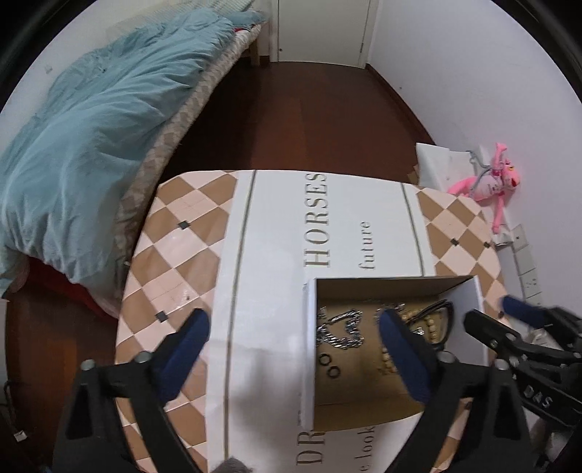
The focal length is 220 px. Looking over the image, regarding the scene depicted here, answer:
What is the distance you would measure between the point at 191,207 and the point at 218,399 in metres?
0.236

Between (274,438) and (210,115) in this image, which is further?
(210,115)

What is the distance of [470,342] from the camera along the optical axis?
0.526ft

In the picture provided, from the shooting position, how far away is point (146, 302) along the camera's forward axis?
0.712 ft

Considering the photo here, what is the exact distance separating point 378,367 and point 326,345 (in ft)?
0.205

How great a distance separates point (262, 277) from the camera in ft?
0.783

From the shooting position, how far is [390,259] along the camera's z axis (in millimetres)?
253

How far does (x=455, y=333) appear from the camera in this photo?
18.7 centimetres

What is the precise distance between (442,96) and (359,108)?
55.7 cm

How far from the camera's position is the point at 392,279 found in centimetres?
17.3

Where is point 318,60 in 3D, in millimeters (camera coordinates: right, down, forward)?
(243, -1772, 1567)

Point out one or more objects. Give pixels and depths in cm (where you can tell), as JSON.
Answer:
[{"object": "checkered cloth", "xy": [182, 225], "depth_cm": 26.3}, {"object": "teal duvet", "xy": [90, 127]}, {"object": "open cardboard box", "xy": [386, 289], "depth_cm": 19.7}, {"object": "pink plush toy", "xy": [487, 185]}, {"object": "silver chain", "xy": [338, 328]}]

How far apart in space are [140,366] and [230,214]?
23.0 cm

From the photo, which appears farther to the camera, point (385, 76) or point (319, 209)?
point (385, 76)

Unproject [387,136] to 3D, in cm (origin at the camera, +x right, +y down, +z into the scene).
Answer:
(53.6, -62.7, 106.9)

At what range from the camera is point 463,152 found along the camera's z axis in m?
0.746

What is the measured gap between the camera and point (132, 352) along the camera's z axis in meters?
0.189
